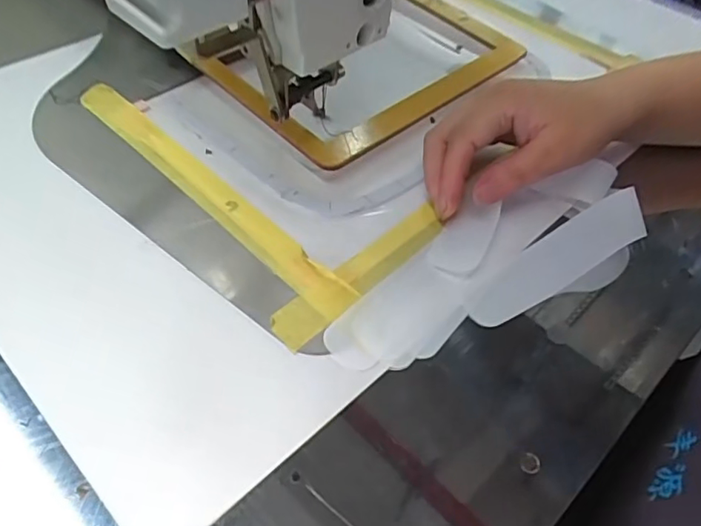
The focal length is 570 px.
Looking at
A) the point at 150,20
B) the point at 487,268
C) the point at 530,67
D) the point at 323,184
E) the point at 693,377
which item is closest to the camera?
the point at 150,20

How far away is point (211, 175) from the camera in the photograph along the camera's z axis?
13.93 inches

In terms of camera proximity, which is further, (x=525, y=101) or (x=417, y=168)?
(x=417, y=168)

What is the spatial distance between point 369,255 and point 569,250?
4.52 inches

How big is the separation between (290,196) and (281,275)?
5.9 centimetres

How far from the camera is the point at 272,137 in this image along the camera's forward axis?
370 millimetres

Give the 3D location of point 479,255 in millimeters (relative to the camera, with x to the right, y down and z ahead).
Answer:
(74, -4, 325)

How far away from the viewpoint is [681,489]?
225 millimetres

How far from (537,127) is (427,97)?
0.099m

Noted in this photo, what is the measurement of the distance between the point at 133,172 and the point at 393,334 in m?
0.197

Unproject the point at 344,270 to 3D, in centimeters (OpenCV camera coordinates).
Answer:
(-0.3, 0.4, 31.3)

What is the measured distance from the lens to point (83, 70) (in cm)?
39.1

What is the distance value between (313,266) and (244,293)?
4.0 cm

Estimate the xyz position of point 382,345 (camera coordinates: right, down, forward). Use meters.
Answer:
(0.016, 0.042, 0.287)

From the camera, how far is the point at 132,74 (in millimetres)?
396

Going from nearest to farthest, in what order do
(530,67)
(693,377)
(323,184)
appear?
(693,377)
(323,184)
(530,67)

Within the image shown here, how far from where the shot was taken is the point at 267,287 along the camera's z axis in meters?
0.307

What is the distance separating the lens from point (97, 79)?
399 mm

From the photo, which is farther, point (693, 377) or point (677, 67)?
point (677, 67)

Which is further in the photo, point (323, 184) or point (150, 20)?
point (323, 184)

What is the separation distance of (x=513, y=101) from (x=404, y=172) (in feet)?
0.263

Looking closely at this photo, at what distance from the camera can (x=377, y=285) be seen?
1.002 feet

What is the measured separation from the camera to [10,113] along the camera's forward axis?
371mm
